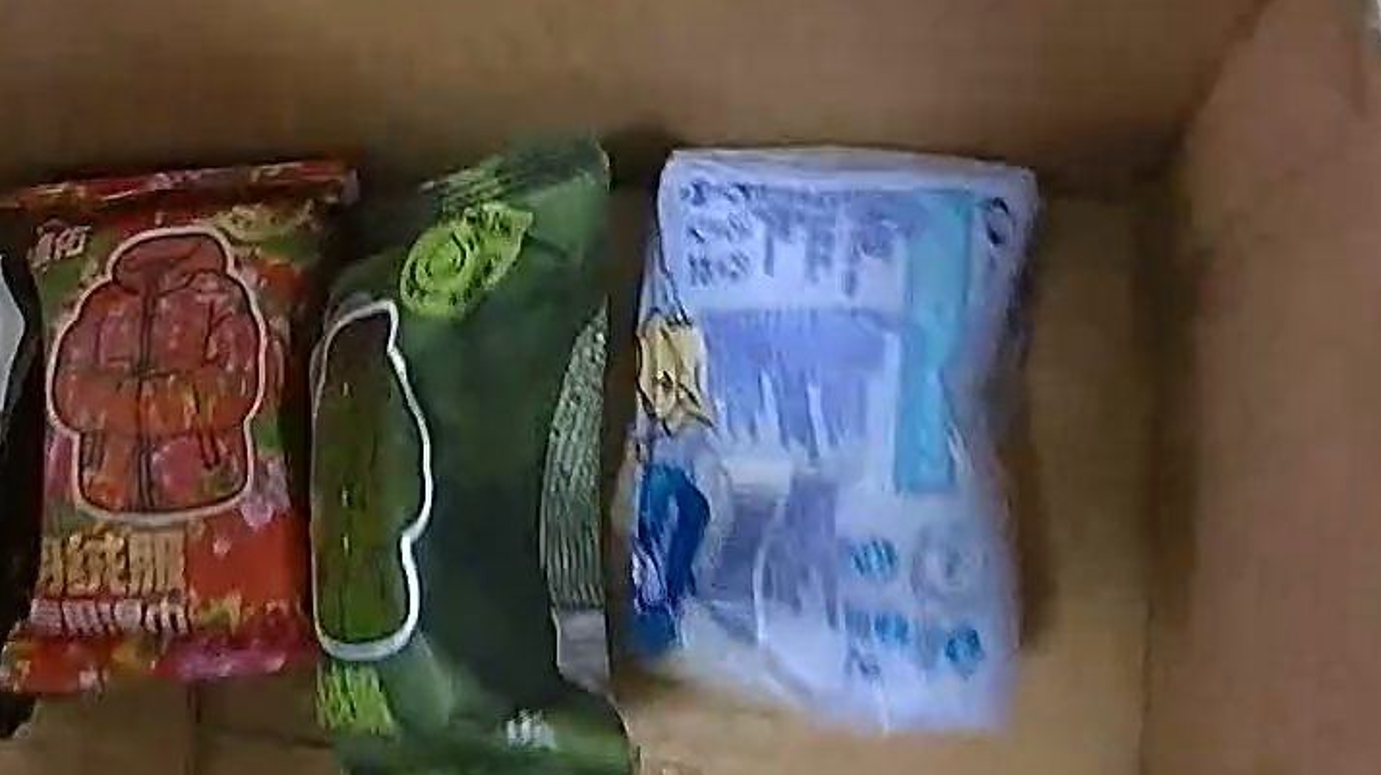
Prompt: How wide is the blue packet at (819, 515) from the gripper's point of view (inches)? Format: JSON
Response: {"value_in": 2.5}

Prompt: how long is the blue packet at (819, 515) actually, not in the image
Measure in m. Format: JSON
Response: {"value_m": 0.095}

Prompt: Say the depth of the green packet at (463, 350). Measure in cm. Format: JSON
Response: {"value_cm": 19.1}

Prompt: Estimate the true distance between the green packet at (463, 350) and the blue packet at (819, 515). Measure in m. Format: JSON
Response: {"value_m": 0.064}

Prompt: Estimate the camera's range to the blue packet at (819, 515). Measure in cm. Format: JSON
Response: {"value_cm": 19.3}

